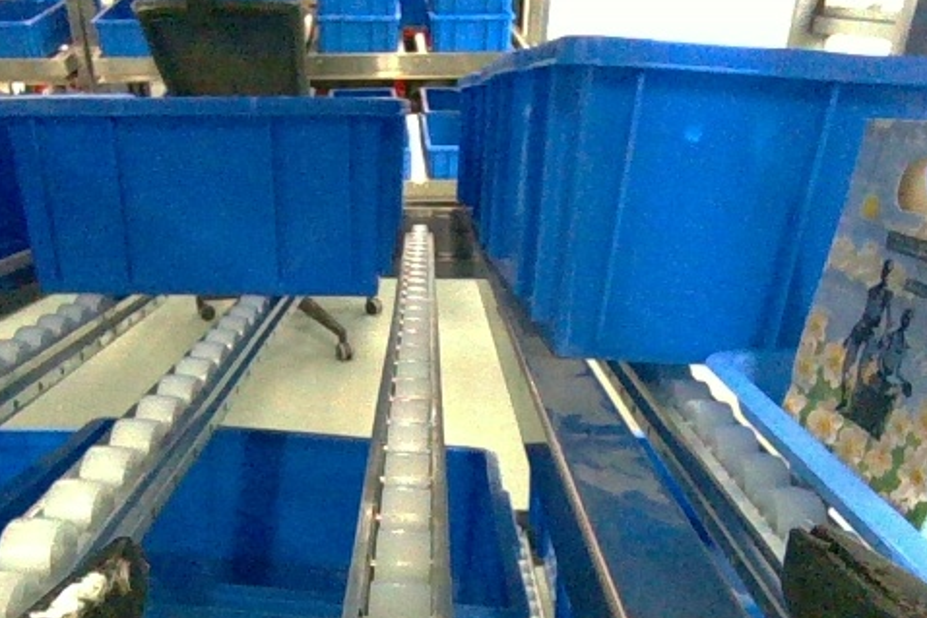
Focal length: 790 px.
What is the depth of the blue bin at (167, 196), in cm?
66.8
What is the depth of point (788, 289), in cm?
43.9
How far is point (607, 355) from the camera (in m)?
0.46
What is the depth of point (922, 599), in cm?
8.2
